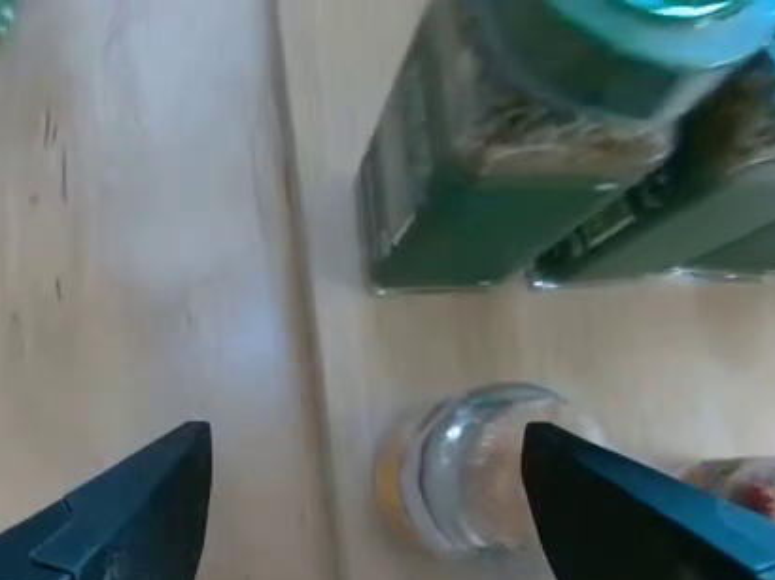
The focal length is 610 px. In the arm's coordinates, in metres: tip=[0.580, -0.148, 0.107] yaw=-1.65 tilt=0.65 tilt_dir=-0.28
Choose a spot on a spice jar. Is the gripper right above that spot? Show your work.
Spice jar: at (448, 480)
Spot straight below the gripper: (298, 478)
Gap right in the image ~ 0.023 m
Gap up in the image ~ -0.005 m
Image right, in the arm's axes = (cos(yaw), sin(yaw)) = (cos(-1.65), sin(-1.65)) = (-0.079, -0.997)
Image up, in the arm's axes = (-sin(yaw), cos(yaw)) = (0.997, -0.079)
Move = gap right * image right + gap up * image up = 0.023 * (-0.079, -0.997) + (-0.005) * (0.997, -0.079) = (-0.007, -0.023) m
Goal = tip + move = (0.580, -0.148) + (-0.007, -0.023) = (0.573, -0.171) m
Distance to move = sqrt((-0.007)**2 + (-0.023)**2) = 0.024 m
Lined up (within 0.02 m)? 0.024 >= 0.02, so no
